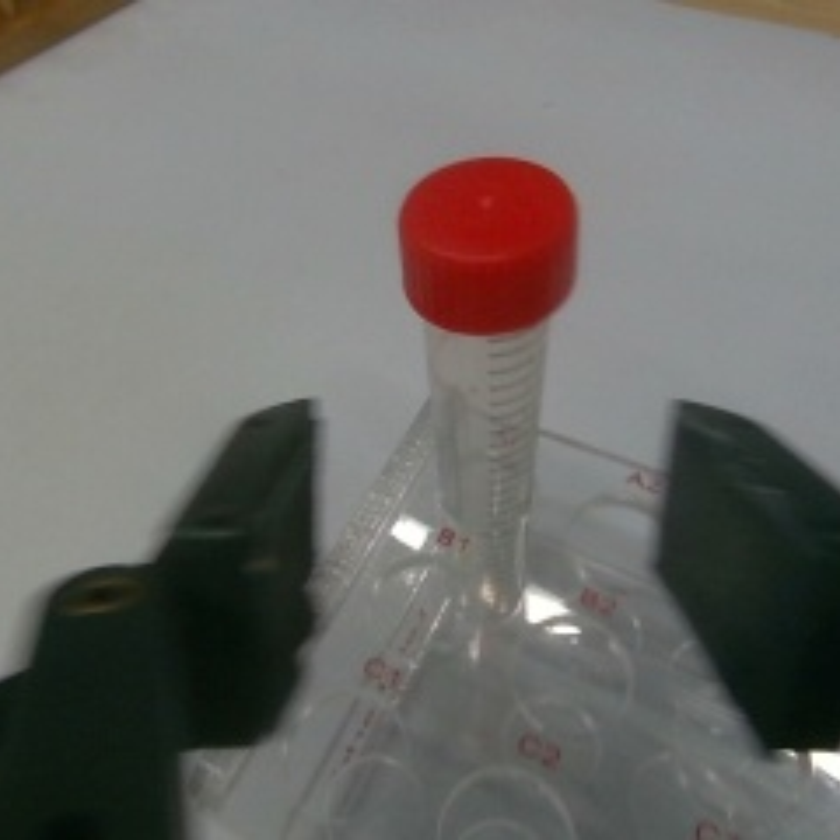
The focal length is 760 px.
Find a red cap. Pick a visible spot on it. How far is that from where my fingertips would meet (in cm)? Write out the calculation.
Where the fingertips would meet: pixel (475, 463), depth ≈ 11.2 cm
Red cap: pixel (491, 208), depth ≈ 8.6 cm
Forward = object depth − fingertip depth = 8.6 − 11.2 = -2.6 cm
Right of the fingertips ≈ 0.0 cm
Down from the fingertips ≈ -3.0 cm
Straight-line distance = √(forward² + right² + down²) = √((-2.6)² + 0.0² + (-3.0)²) = 4.0 cm
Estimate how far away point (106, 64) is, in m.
0.369
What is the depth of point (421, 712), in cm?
17.4
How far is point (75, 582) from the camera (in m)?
0.068
